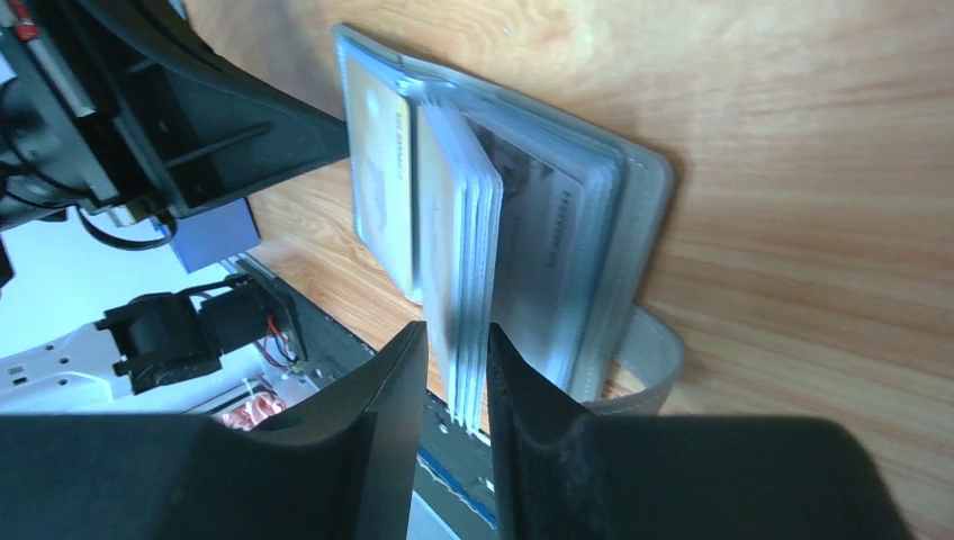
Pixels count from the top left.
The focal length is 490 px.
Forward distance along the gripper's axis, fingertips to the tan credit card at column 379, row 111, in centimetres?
7.0

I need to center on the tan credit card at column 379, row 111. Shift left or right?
left

